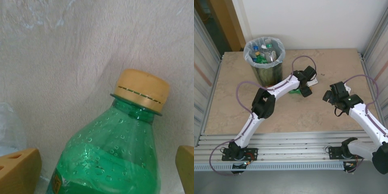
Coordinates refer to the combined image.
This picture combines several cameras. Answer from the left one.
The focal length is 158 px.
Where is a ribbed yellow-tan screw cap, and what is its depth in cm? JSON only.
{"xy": [141, 89], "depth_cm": 8.1}
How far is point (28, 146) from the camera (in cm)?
14.5
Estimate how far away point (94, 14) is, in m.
0.111
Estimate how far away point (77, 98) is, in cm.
12.4
